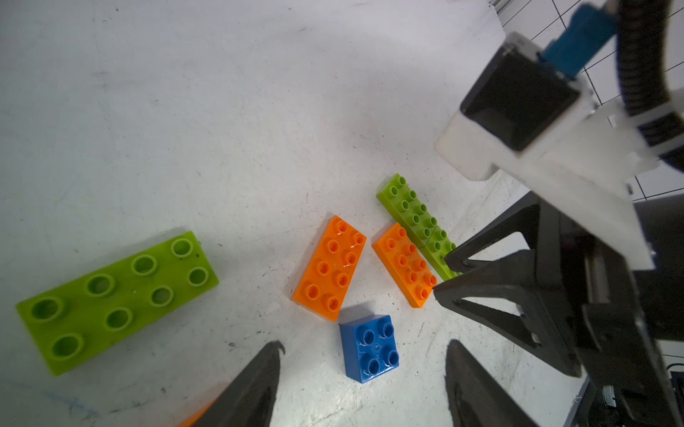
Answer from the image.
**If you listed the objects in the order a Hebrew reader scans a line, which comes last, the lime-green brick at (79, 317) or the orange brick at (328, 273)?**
the lime-green brick

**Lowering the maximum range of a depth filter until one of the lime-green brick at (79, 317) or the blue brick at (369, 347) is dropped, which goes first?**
the blue brick

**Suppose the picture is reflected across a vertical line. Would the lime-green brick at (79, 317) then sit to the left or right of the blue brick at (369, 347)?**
right

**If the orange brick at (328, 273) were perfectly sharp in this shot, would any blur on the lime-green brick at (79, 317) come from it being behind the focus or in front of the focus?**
in front of the focus

